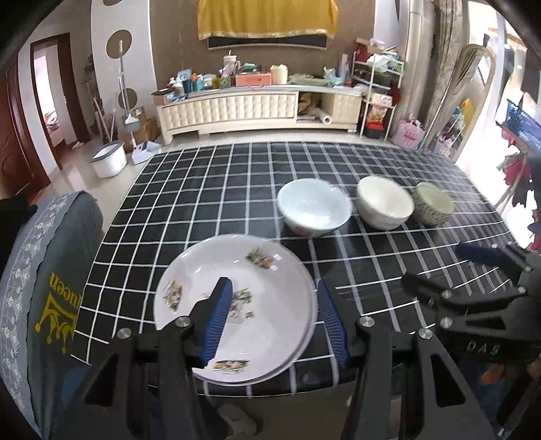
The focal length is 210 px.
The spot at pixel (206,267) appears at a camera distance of 26 cm.
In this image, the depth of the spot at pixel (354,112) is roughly 157 cm.
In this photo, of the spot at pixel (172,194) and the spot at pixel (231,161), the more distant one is the spot at pixel (231,161).
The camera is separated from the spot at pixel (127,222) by 35 cm.
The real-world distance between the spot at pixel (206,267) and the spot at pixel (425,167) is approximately 70 cm.
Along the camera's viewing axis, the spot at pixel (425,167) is 54 cm out.
